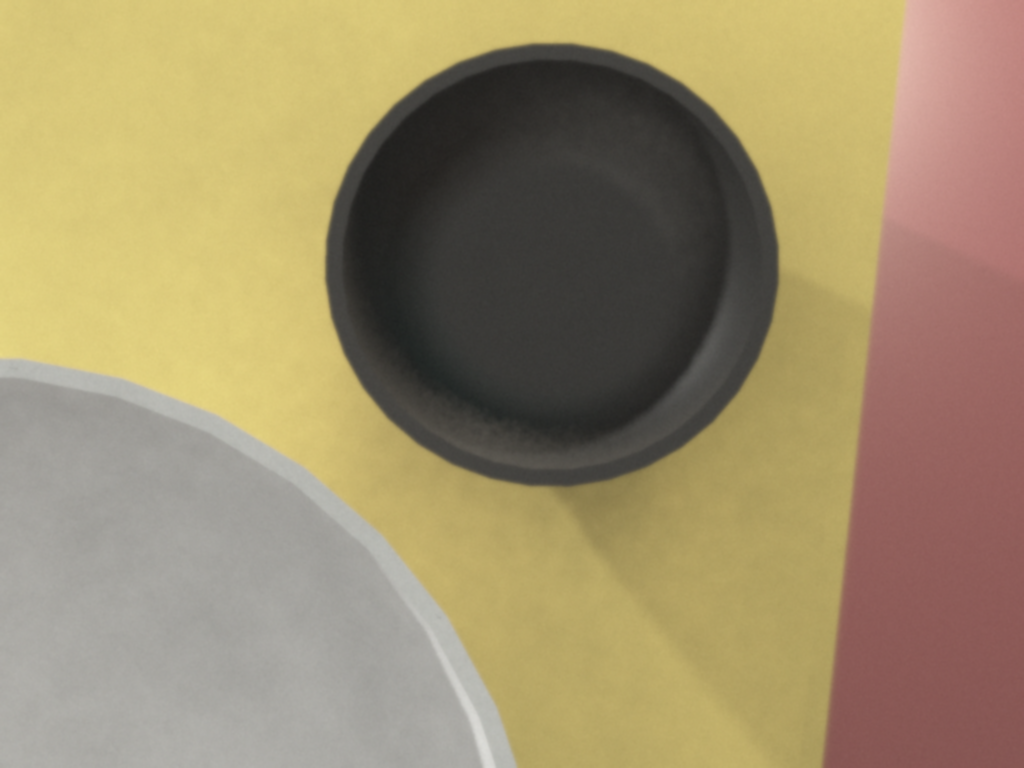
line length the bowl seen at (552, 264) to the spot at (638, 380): 1 inch
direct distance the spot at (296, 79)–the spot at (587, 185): 2 inches
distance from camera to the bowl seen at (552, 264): 20 inches
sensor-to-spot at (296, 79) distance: 20 inches
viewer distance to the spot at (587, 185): 20 inches
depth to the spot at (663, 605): 19 inches
